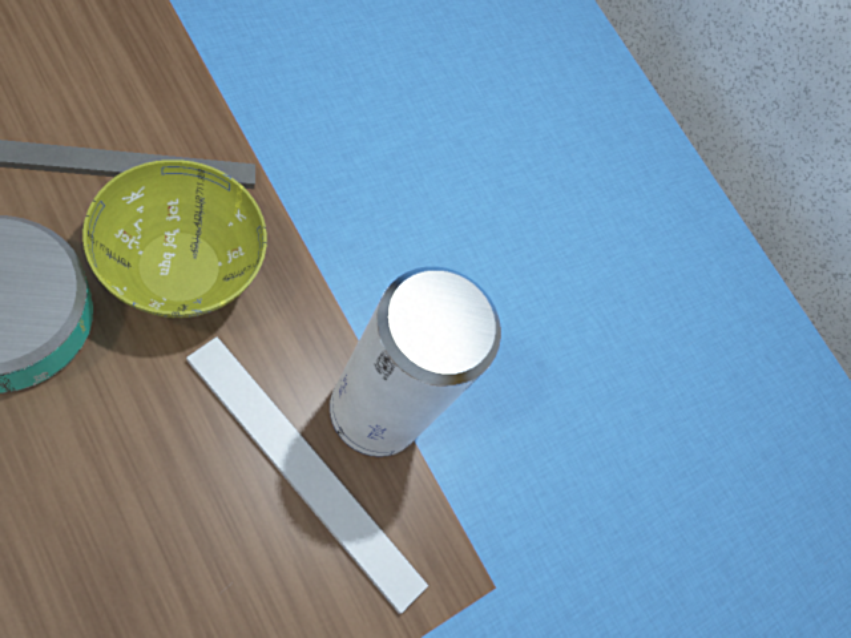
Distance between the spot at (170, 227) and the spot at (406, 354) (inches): 7.8 in
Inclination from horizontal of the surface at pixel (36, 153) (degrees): 0 degrees
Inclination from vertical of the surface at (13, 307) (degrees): 90 degrees
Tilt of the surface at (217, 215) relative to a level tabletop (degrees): 53 degrees
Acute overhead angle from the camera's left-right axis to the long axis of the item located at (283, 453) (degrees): 47 degrees
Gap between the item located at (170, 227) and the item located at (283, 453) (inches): 0.7 in
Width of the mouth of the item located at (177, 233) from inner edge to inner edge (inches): 3.4 in
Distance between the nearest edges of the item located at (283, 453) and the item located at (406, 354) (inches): 0.6 in
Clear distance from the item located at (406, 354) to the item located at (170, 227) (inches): 2.5 in
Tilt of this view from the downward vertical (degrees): 28 degrees
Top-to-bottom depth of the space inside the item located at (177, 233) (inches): 1.5 in
